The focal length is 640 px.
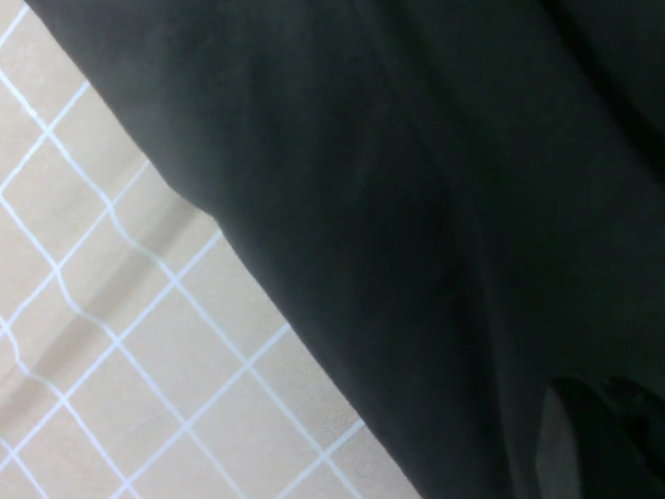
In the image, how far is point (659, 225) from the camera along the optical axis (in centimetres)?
19.8

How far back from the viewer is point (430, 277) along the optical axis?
0.220 m

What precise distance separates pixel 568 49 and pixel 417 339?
0.108 m

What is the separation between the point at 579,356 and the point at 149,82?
0.566 feet

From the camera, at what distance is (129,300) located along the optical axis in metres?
0.276

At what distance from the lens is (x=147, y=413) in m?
0.273

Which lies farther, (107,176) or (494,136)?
(107,176)

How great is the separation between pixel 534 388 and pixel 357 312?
65mm

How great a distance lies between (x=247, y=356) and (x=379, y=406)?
61mm

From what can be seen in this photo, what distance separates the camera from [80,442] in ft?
0.929

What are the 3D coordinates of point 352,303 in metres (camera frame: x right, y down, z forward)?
(0.007, 0.019, 0.224)

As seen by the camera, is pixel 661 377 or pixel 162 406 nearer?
pixel 661 377

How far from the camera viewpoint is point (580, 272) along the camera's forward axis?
205 mm

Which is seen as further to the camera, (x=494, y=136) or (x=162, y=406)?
(x=162, y=406)

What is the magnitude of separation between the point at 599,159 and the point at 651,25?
0.045 meters

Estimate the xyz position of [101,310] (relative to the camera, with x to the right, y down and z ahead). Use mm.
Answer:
(-100, 27, 281)

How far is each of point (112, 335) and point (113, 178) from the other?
0.067m

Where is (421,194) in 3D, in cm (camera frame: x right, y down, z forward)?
(3.1, -1.9, 21.9)

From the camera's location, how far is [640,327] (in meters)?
0.198

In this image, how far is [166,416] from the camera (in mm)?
271

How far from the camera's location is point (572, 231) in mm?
206
